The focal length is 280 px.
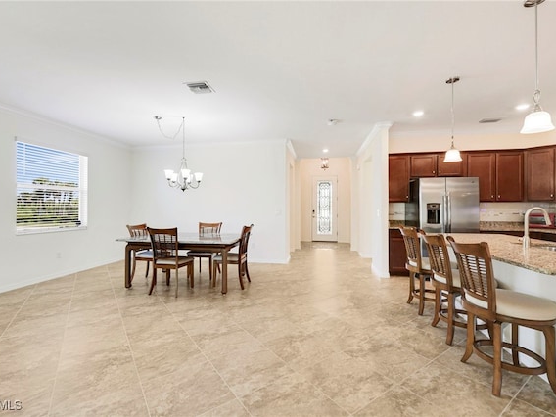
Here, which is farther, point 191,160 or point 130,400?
point 191,160

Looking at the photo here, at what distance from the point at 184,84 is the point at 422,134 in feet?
14.7

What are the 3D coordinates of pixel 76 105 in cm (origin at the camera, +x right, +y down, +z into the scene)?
(-289, -148, 392)

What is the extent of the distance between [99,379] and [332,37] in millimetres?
3214

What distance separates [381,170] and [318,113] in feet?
5.28

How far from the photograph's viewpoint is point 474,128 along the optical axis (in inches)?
209

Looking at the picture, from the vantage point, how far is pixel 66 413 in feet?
5.34

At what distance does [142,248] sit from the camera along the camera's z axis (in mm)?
4156

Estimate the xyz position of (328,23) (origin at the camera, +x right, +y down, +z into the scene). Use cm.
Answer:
(39, -145, 222)

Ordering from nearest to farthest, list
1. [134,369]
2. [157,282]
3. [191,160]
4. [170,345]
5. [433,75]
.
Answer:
1. [134,369]
2. [170,345]
3. [433,75]
4. [157,282]
5. [191,160]

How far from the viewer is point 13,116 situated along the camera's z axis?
4.07m

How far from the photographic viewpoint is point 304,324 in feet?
9.76

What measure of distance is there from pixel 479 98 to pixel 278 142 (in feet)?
11.4

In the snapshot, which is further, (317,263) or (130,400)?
(317,263)

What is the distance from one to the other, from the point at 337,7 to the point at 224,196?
15.6 ft

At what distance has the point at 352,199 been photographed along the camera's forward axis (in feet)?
26.5

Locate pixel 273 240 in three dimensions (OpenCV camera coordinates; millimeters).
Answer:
(-104, 692, 6102)

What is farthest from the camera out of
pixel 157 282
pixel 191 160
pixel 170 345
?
pixel 191 160

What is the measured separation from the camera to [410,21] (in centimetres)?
221

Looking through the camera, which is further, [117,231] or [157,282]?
[117,231]

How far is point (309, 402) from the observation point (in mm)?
1777

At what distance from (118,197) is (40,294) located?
2878 mm

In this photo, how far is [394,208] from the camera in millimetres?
5714
